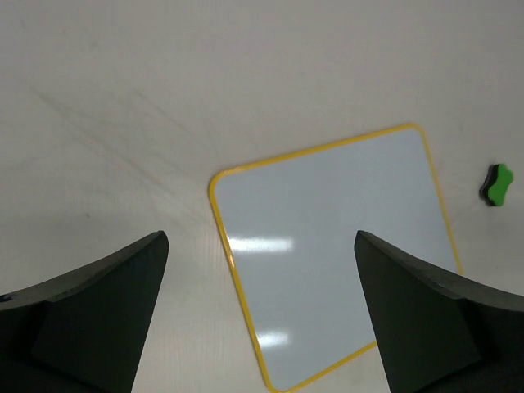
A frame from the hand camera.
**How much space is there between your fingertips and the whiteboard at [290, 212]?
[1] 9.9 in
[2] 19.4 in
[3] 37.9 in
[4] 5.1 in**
1

